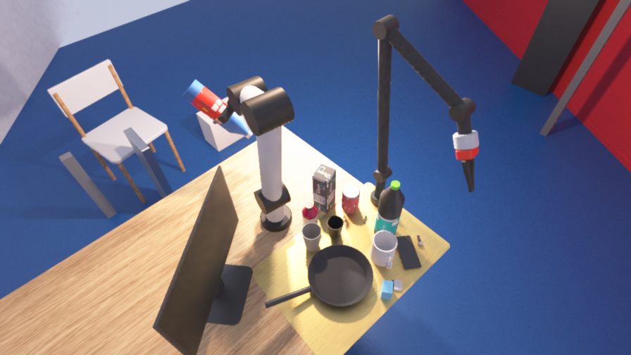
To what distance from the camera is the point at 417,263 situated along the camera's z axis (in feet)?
4.43

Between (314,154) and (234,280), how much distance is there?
71.9 centimetres

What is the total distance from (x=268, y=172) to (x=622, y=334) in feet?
7.27

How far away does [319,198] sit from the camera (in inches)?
57.78

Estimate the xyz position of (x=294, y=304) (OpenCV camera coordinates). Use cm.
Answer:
(-7.4, 45.3, 126.8)

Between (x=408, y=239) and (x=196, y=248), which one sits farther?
(x=408, y=239)

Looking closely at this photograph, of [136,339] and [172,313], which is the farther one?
[136,339]

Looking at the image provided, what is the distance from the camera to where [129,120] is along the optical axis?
8.437 ft

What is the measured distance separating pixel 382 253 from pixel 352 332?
0.28m

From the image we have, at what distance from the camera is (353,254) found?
4.479 feet

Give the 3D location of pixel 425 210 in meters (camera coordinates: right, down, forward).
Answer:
(0.784, 0.239, 2.548)

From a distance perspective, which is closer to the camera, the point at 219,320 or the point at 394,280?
the point at 219,320

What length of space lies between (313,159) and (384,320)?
1053 mm

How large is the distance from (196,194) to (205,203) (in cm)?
59.3

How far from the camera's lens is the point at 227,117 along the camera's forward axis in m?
1.30

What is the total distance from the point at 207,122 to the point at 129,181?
0.71 meters

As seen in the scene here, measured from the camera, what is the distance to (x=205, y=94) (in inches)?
55.58

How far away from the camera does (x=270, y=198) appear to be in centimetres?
132.4

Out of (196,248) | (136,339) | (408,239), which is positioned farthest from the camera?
(408,239)

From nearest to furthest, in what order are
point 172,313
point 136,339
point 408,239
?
1. point 172,313
2. point 136,339
3. point 408,239

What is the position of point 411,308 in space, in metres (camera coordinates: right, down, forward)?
(0.567, 0.771, 2.101)

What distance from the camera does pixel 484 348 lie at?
76.72 inches

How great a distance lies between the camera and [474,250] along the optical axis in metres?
2.34
